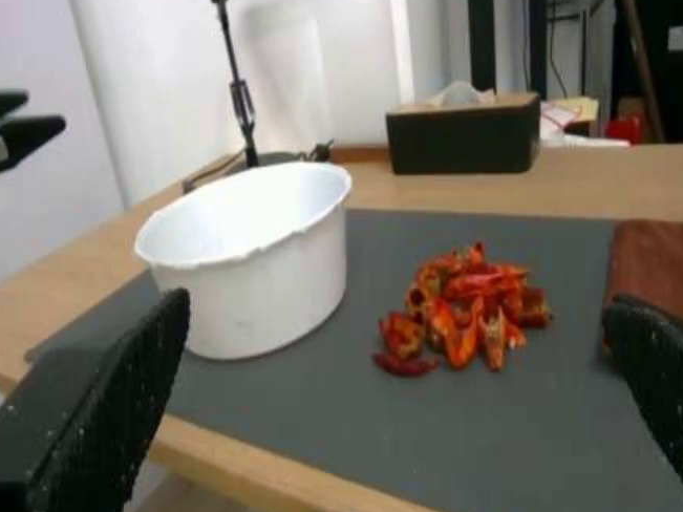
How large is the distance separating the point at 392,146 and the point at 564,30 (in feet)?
3.505

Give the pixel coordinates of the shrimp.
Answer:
(461, 305)

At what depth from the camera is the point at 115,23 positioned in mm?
1230

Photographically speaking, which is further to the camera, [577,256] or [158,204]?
[158,204]

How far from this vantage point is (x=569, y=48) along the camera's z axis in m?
1.647

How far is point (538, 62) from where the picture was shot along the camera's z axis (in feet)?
4.522

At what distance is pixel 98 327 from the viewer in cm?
61.9

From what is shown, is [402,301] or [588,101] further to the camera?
[588,101]

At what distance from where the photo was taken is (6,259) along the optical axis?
114.0 cm

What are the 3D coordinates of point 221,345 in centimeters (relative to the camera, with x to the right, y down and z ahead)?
(-11.7, 6.6, 50.2)

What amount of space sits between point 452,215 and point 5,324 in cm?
61.3

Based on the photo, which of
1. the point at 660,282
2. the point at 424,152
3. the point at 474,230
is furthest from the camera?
the point at 424,152

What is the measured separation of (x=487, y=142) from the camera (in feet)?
2.584

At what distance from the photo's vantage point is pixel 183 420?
0.451 metres

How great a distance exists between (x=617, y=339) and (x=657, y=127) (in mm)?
2754

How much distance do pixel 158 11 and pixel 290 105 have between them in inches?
14.11

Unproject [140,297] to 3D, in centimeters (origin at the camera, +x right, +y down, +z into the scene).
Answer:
(-26.2, 4.1, 67.0)

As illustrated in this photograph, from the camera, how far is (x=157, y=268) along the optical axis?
489 millimetres
